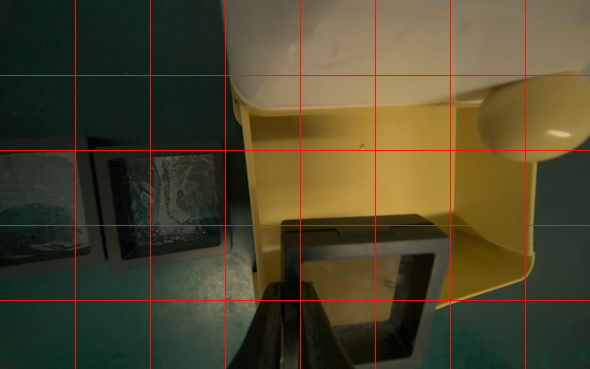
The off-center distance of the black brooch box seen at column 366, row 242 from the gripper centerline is 0.028 meters right.
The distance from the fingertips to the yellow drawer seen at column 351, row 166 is 0.106 meters.
